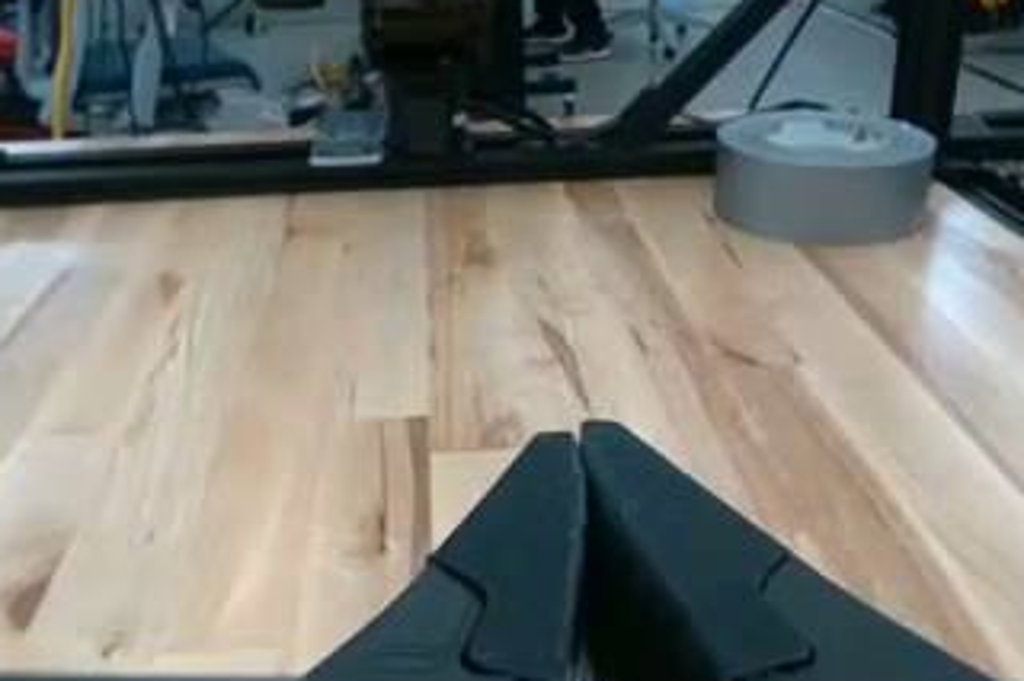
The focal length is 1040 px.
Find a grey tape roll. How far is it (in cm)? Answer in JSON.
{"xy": [824, 174], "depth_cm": 62.9}
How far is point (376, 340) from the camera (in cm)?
52.5
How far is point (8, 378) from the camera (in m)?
0.502
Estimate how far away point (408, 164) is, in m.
0.733
